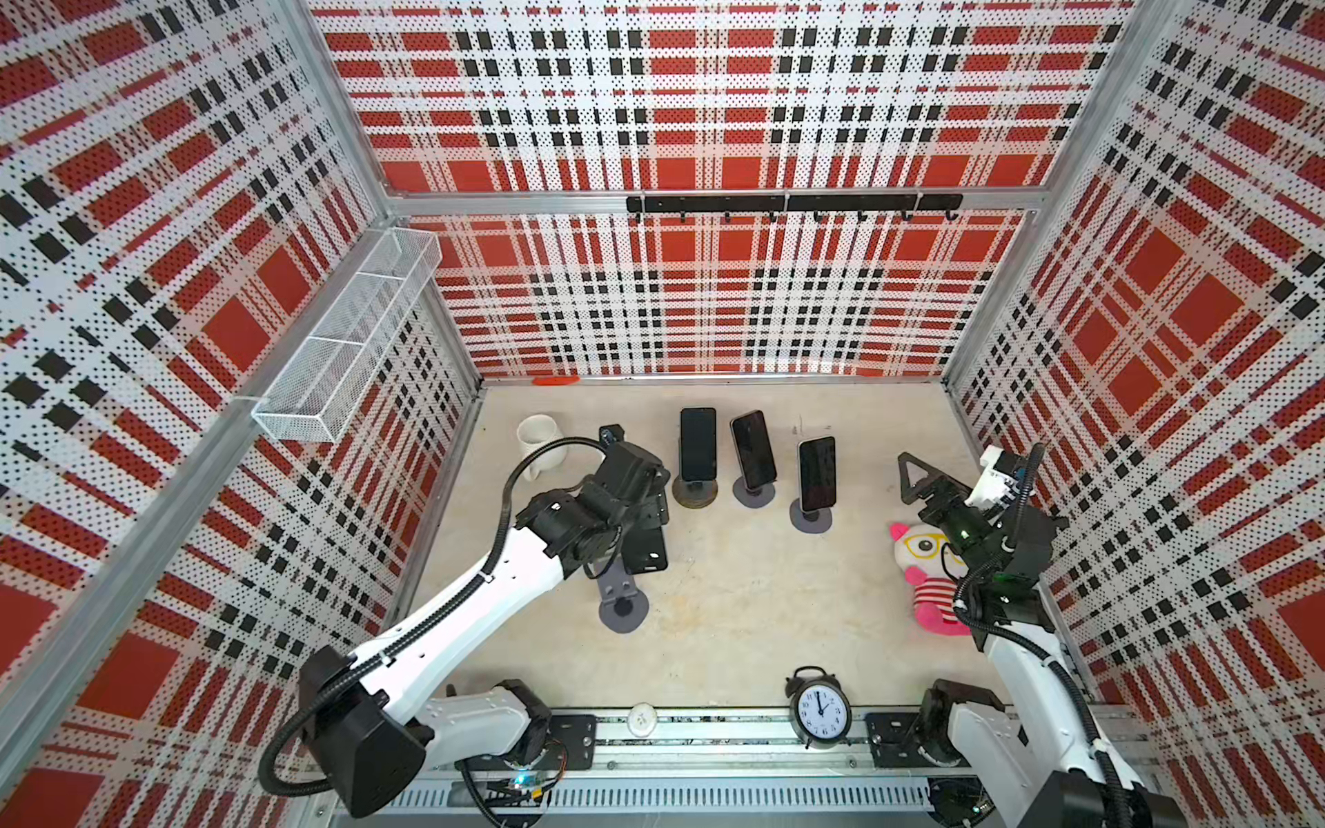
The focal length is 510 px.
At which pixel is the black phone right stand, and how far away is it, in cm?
(817, 489), 92.2 cm
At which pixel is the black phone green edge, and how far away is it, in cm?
(699, 426), 94.8 cm
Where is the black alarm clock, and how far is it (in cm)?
(822, 713), 75.0 cm
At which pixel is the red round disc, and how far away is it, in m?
(541, 380), 1.236 m
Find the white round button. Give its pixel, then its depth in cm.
(642, 719), 76.2 cm
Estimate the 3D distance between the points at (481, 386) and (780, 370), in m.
0.751
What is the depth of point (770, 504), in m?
1.015
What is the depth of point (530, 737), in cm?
64.9
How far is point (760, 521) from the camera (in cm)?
100.3
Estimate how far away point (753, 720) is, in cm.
77.8
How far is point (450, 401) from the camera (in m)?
1.179
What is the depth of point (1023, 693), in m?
0.512
